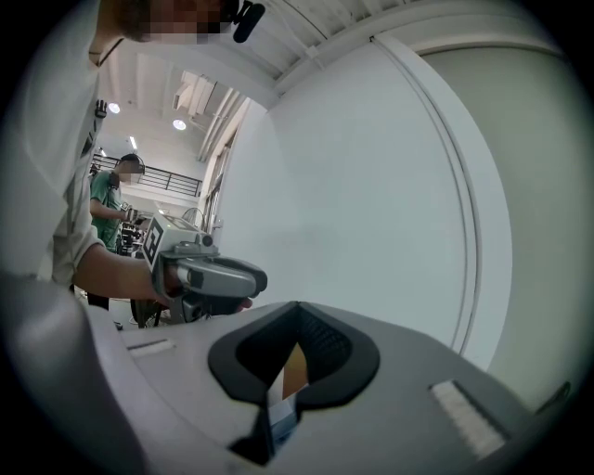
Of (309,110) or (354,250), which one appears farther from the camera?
(309,110)

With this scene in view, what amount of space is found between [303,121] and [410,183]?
72.5cm

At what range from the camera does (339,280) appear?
45.2cm

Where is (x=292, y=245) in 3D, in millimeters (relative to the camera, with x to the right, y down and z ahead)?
(-24, 50, 631)

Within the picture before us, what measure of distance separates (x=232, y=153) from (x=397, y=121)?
2.227 meters

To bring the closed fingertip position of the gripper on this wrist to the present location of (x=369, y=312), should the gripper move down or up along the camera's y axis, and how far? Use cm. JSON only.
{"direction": "down", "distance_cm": 18.1}

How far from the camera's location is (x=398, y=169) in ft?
1.200

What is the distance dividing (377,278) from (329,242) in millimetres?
202

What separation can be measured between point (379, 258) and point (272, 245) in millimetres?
522

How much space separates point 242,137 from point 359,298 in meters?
2.247

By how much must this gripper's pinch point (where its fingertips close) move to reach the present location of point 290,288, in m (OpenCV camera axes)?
(-0.025, 0.185, 0.492)

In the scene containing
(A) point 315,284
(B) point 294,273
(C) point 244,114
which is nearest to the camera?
(A) point 315,284

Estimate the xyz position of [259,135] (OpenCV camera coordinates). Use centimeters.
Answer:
(-38.1, -96.9, 119.3)

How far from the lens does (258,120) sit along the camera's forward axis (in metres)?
1.359

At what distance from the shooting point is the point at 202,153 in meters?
5.074

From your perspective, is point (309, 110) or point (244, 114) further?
point (244, 114)

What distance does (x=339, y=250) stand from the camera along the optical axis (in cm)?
47.2

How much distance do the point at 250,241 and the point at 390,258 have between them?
0.823 m

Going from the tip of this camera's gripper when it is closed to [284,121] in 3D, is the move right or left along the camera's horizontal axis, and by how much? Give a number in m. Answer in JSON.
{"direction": "left", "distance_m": 0.096}

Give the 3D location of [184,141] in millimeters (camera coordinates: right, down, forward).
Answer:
(-5161, -4216, 4629)

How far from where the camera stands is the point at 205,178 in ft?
15.750

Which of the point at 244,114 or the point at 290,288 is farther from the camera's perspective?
the point at 244,114

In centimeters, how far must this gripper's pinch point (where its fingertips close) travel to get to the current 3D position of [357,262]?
37.2

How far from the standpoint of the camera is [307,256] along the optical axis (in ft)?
1.843

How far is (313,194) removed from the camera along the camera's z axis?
1.944ft

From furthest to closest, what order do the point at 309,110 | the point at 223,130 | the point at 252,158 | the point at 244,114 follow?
the point at 223,130 > the point at 244,114 > the point at 252,158 > the point at 309,110

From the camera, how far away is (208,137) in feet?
13.799
